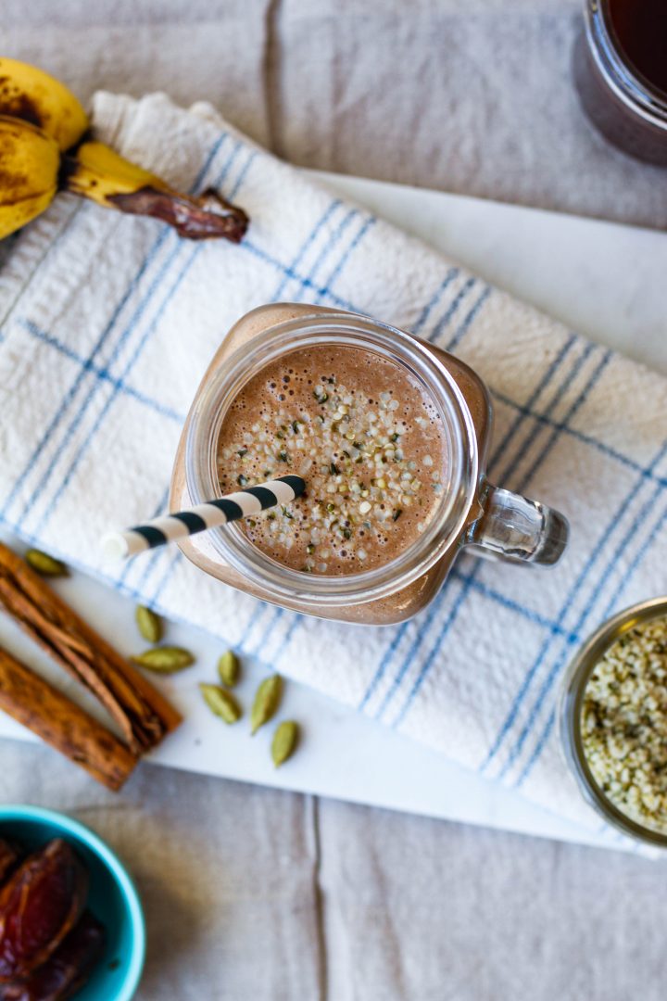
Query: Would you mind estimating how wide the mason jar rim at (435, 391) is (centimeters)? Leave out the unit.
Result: 7.5
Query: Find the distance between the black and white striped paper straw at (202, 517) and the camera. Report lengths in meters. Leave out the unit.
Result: 0.322
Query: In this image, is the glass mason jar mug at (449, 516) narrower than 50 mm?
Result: No.
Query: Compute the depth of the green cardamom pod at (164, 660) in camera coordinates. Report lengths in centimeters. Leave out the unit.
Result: 45.5
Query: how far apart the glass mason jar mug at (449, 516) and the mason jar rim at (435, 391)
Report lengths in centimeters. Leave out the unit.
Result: 3.4
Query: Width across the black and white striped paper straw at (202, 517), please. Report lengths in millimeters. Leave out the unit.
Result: 5
